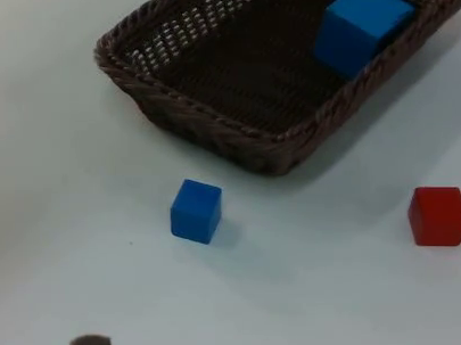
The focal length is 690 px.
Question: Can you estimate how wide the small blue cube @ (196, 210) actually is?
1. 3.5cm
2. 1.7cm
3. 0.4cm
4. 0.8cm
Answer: 1

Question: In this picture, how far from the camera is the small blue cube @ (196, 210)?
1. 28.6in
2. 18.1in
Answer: 2

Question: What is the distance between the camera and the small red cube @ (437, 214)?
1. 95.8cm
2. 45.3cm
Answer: 2

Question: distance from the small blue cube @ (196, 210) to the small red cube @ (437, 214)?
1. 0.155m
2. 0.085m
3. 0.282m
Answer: 1

